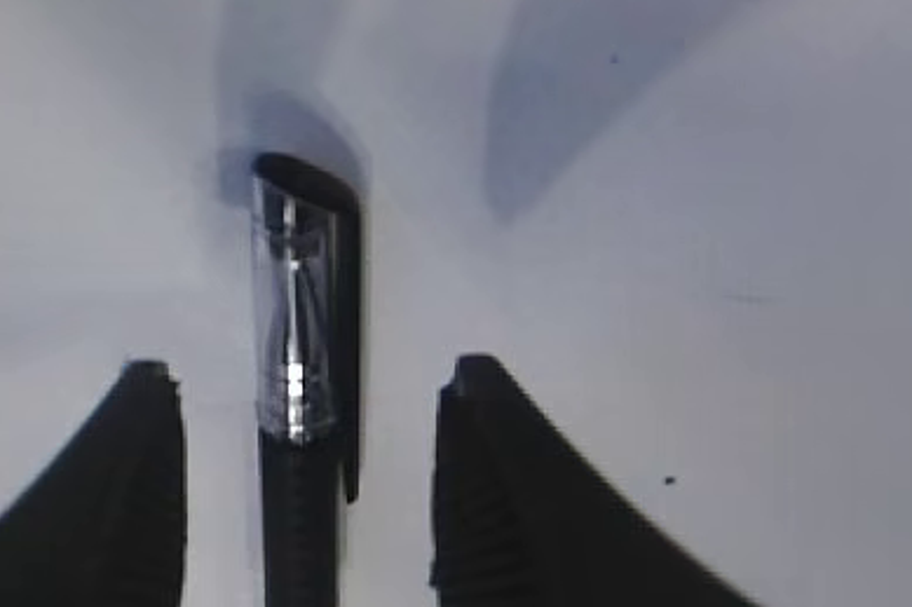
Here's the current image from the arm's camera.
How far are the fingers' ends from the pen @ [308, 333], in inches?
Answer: Approximately 0.8in
